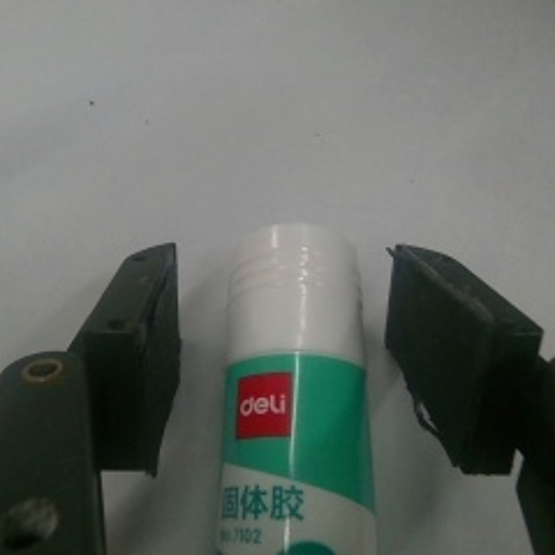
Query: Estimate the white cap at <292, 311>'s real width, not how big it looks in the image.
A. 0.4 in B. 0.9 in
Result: B.
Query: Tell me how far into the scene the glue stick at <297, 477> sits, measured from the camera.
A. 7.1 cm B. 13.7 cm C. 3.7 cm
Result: A.
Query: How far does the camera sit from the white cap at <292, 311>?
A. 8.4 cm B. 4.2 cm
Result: A.
